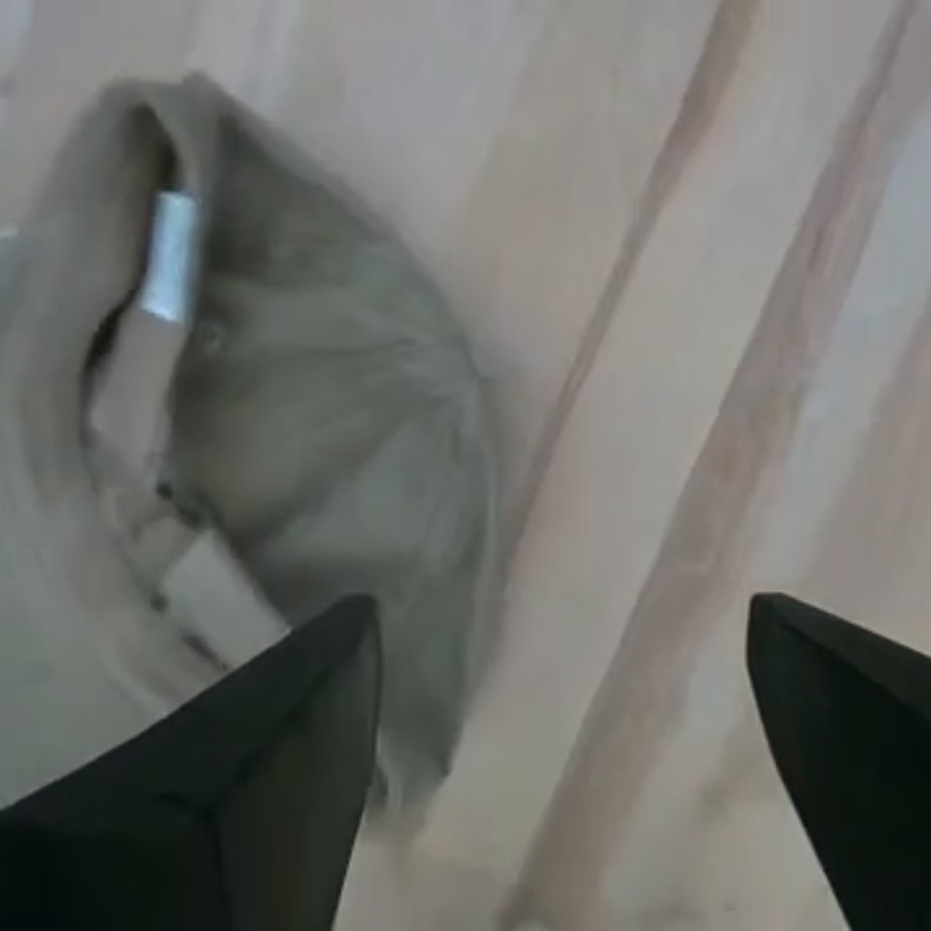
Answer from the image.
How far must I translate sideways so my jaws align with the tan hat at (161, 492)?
left: 9.8 centimeters
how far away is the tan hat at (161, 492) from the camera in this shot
approx. 23.0 centimeters
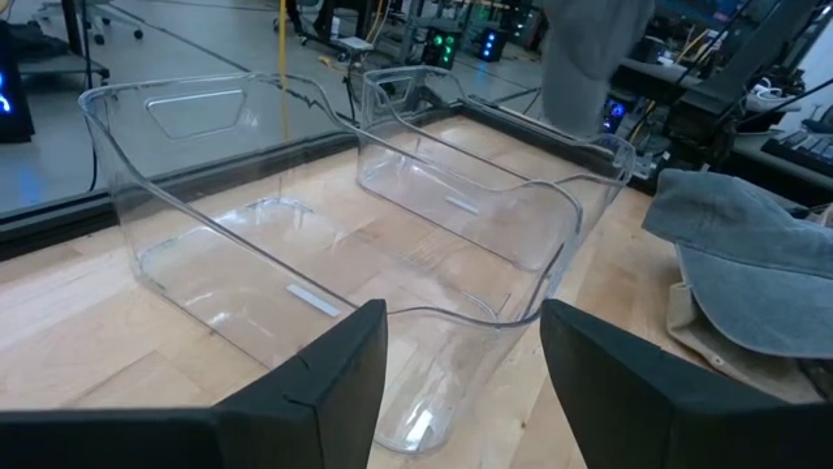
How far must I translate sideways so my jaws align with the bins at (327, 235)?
left: 8.9 centimeters
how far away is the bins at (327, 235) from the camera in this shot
approx. 35.5 centimeters
